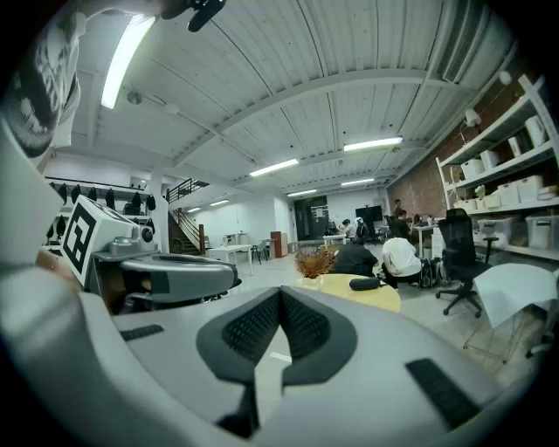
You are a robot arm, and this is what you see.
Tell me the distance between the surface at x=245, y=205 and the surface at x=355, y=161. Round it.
Looks like 412 cm.
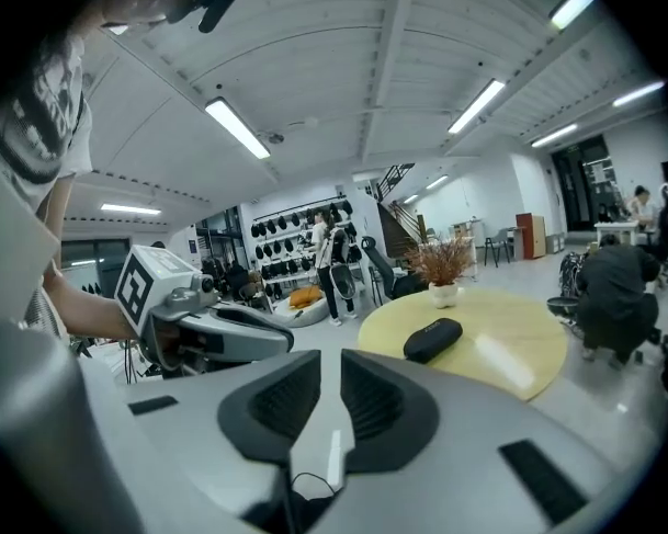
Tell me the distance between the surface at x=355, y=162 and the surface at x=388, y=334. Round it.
Looks like 370 cm.
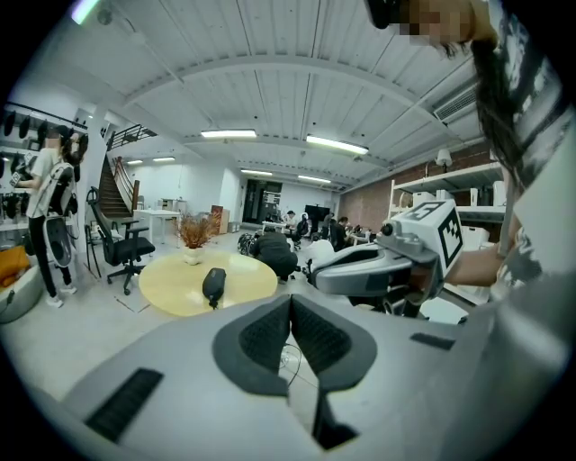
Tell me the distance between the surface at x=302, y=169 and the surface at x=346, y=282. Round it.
Looks like 517 cm.
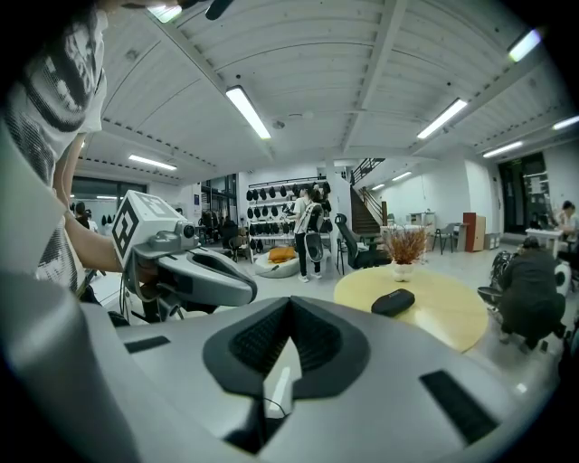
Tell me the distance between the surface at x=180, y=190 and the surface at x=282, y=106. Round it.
Looks like 460 cm.
